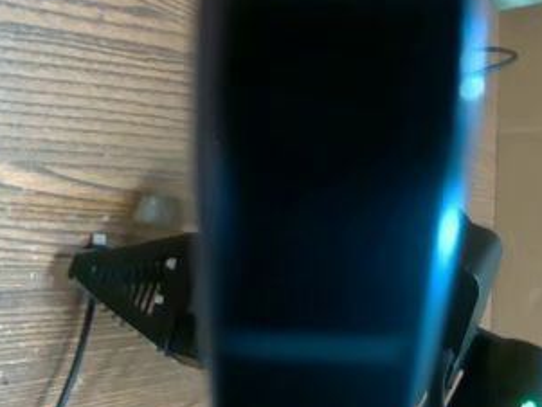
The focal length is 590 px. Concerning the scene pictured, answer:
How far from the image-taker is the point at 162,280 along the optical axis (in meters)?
0.323

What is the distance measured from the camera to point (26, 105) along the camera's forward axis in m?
0.340

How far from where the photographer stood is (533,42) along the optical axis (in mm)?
993

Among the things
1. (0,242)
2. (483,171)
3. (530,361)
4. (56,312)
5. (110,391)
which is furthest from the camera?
(483,171)

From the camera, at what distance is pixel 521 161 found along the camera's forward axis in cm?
100.1

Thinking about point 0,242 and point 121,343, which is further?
point 121,343

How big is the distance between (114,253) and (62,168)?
65 millimetres

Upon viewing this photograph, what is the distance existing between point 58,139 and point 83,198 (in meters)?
0.039

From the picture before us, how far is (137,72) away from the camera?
0.405 m

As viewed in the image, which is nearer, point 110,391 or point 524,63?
point 110,391

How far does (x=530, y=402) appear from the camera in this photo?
28.2cm

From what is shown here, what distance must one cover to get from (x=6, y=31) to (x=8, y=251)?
123 mm

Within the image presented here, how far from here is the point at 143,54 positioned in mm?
409

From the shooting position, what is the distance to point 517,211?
99.9 cm

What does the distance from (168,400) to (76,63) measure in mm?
241

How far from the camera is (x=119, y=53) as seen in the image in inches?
15.52

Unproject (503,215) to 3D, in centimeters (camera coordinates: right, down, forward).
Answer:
(40.2, 2.1, 101.2)

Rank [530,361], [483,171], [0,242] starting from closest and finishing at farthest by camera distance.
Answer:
[530,361]
[0,242]
[483,171]

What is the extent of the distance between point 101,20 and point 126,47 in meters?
0.024

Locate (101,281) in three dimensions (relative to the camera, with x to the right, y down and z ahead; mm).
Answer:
(-97, 45, 333)

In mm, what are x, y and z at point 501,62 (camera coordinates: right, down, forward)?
(395, -241, 1015)

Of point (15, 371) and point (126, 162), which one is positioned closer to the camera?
point (15, 371)

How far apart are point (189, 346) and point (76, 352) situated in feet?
0.335
